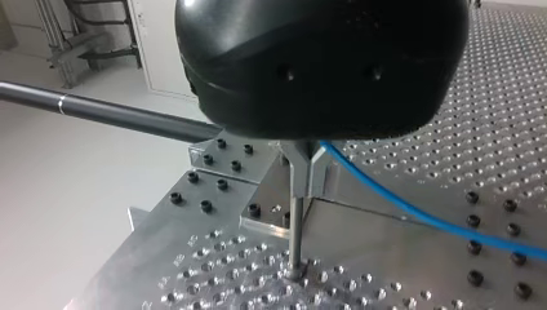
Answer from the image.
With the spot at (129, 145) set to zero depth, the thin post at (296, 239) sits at -52.9 inches.
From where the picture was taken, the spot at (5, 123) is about 68.2 inches away.
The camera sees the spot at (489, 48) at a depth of 24.5 inches.
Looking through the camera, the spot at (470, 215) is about 12.7 inches away.
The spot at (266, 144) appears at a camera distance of 16.2 inches.
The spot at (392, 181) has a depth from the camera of 14.4 inches.
